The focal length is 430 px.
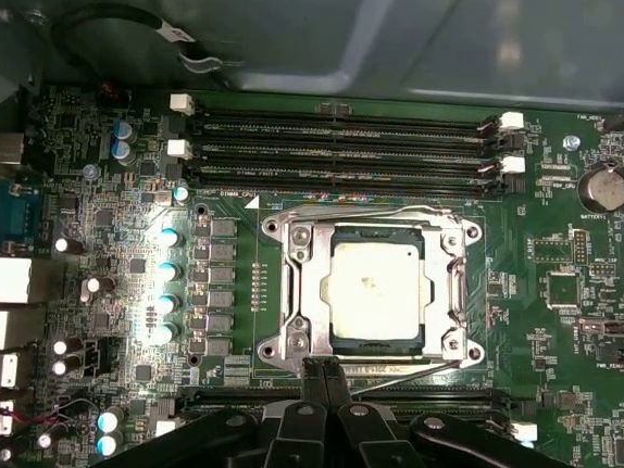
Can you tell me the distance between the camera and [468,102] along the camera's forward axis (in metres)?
0.21

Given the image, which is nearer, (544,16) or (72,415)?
(544,16)

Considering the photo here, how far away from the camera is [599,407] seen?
20.6cm

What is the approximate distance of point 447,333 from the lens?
197mm

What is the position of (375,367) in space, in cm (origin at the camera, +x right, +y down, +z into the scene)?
(2.9, 6.0, 19.5)

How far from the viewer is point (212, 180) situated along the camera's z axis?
196mm

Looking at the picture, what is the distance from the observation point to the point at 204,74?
0.19 m

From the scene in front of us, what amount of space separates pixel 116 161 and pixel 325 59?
0.10 meters

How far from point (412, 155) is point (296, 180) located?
5.8 centimetres

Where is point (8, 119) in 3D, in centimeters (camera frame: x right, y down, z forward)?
(-13.1, -4.9, 18.0)

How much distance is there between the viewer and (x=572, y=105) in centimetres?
21.5

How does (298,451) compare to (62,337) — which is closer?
(298,451)

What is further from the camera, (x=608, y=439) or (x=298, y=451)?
(x=608, y=439)

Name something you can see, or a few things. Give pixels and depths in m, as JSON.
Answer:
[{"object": "socket", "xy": [295, 289], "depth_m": 0.193}, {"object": "cpu", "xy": [373, 289], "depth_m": 0.193}]

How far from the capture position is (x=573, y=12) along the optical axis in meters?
0.14

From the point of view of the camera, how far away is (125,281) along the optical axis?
0.624ft

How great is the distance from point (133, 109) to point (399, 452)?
182 mm

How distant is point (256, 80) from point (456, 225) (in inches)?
4.56
